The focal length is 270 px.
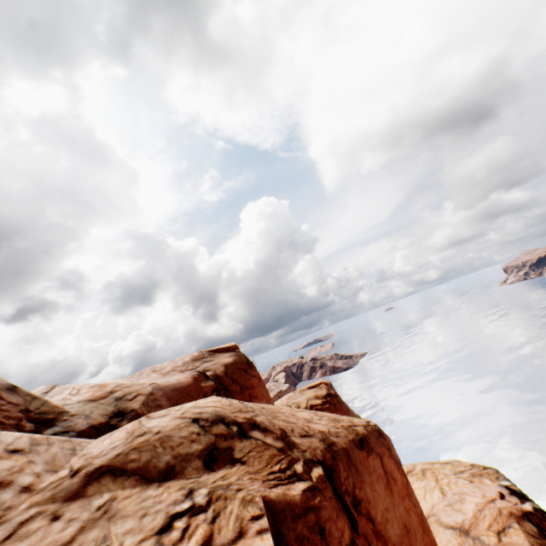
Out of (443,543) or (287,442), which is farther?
(443,543)

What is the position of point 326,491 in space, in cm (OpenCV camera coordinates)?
(144, 589, 735)

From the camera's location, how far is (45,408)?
9.80 meters

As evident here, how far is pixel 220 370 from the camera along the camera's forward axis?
17422mm

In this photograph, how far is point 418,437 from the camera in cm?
5150

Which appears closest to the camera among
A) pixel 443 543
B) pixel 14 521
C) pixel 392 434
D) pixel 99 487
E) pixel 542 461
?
pixel 14 521

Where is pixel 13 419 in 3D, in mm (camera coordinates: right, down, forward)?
(-8274, 4660, 8695)

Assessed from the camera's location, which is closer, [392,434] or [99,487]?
[99,487]

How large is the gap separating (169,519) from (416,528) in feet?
35.1

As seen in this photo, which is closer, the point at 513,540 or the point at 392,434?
the point at 513,540

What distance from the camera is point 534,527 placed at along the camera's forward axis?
1262cm

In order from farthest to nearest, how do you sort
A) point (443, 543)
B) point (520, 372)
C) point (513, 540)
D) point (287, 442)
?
point (520, 372) → point (443, 543) → point (513, 540) → point (287, 442)

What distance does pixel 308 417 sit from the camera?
12.9 meters

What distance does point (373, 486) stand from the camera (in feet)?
33.3

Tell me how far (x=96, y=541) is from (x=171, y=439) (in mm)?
2918

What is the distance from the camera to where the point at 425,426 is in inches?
2137

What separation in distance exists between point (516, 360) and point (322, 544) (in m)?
85.7

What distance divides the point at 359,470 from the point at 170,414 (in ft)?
23.8

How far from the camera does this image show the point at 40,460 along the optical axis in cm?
704

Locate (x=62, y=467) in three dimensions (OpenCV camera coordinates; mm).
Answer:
(-5482, 5060, 7117)

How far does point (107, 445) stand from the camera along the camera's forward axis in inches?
312

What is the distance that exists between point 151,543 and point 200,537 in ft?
2.91

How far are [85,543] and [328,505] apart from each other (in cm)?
526
